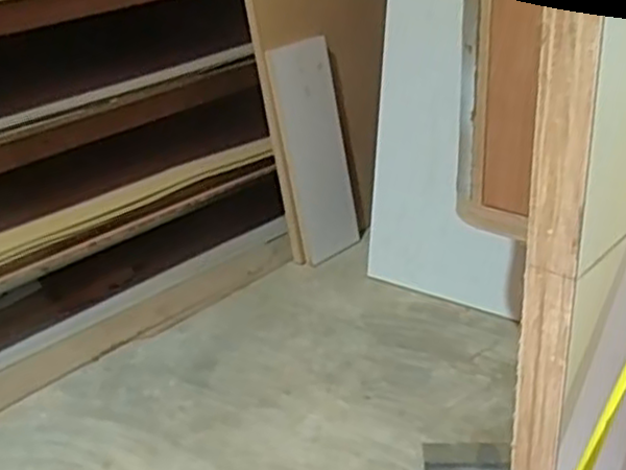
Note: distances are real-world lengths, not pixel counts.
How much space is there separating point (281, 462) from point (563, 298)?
3.031 feet

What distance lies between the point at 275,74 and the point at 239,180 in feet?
0.822

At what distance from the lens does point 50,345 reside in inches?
54.69

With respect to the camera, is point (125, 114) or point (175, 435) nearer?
point (175, 435)

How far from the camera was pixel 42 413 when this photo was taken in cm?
123.0

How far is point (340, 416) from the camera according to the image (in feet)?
3.963

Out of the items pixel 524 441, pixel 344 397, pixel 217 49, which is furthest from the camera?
pixel 217 49

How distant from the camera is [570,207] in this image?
0.256 metres

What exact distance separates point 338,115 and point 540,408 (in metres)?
1.379

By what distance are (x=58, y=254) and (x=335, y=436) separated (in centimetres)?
63.3

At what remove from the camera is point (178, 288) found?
1541 millimetres

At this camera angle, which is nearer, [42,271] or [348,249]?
[42,271]

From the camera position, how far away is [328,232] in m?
1.673

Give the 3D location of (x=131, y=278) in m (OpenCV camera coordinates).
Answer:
(-0.383, 0.091, 1.599)

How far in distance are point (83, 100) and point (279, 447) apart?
2.295 feet

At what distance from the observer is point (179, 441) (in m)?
1.175

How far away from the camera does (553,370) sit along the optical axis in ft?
0.946

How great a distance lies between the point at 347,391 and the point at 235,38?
772 mm

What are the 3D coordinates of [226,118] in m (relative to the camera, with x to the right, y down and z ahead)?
(-0.180, -0.243, 1.580)

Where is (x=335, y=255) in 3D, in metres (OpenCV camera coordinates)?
(0.050, 0.045, 1.668)

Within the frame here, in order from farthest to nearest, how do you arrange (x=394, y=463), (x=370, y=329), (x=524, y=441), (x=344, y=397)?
(x=370, y=329) > (x=344, y=397) > (x=394, y=463) > (x=524, y=441)

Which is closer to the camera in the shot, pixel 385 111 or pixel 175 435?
pixel 175 435

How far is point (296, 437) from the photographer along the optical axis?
1.174 metres
